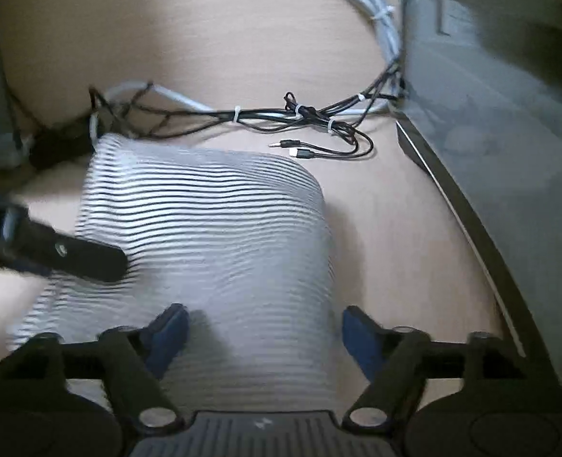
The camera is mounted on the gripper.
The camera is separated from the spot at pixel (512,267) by 17.3 cm.
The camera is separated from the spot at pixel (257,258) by 15.8 cm.
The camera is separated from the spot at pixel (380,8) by 34.2 cm.
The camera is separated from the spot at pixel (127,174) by 19.1 cm.
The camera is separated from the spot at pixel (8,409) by 4.6 cm.
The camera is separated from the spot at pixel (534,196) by 15.1 cm.
